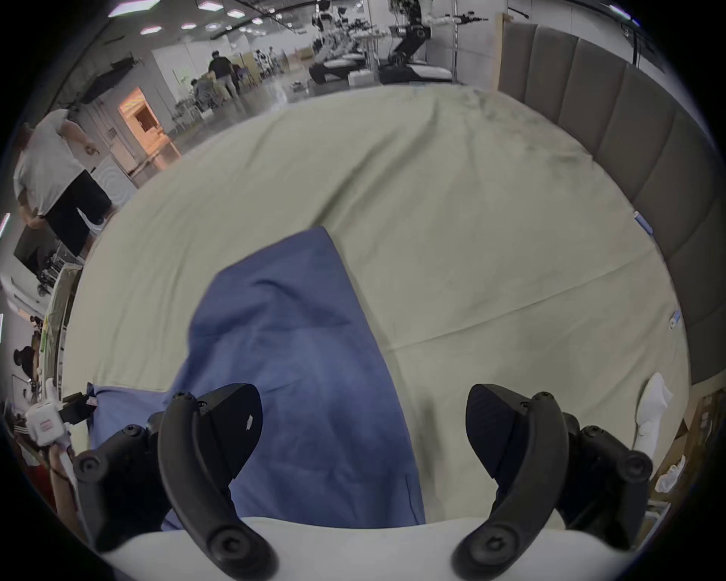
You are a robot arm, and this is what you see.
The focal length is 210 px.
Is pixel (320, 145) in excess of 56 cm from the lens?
no
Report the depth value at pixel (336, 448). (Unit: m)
0.126 m
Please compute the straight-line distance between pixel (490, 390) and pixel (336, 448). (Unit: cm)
11.3 cm
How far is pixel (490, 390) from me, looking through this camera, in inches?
2.9 in
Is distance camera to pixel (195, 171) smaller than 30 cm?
no
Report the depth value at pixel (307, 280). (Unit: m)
0.182 m
